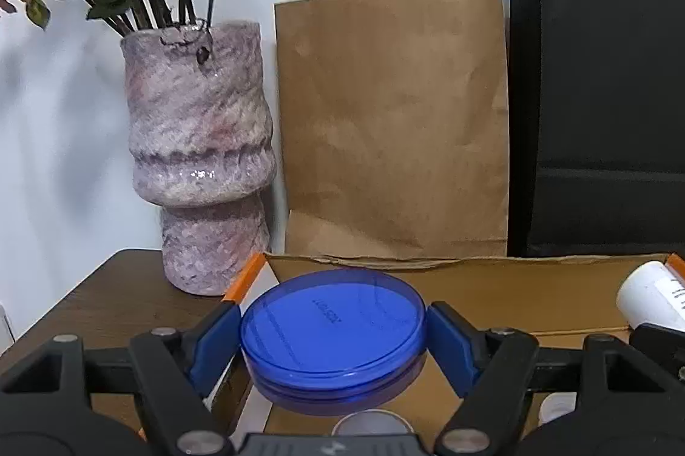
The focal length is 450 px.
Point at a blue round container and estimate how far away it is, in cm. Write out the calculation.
Pixel: (332, 343)
Endpoints: (242, 344), (425, 339)
Span in the image = sqrt((425 - 242)**2 + (344 - 339)**2) = 183 px
Actual span ~ 5.7 cm
Depth = focal length * actual span / span in the image = 450 * 5.7 / 183 = 14.0 cm
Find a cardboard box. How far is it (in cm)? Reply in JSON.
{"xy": [562, 299], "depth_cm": 31.1}
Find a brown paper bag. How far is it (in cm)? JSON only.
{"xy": [393, 83], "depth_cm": 36.9}
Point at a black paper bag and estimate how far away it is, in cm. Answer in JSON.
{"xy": [642, 45], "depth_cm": 28.2}
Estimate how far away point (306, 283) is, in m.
0.162
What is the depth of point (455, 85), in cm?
35.8
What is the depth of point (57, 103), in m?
0.488
